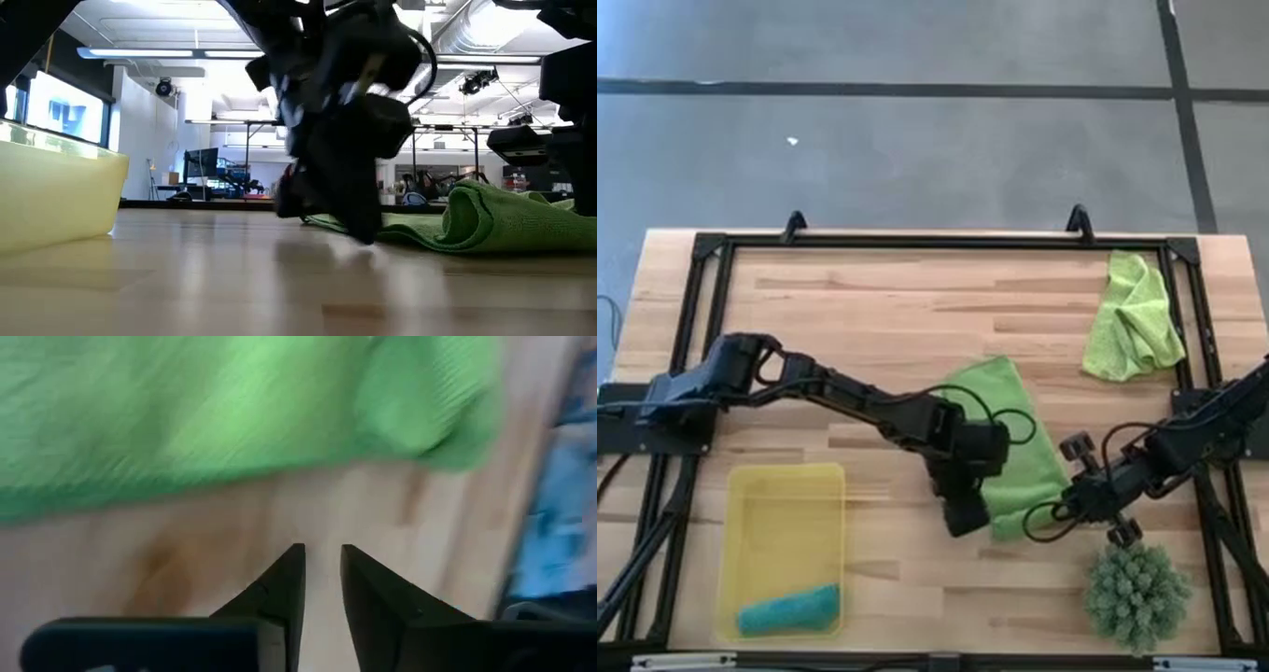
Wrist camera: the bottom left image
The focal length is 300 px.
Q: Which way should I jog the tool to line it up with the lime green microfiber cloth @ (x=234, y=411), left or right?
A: left
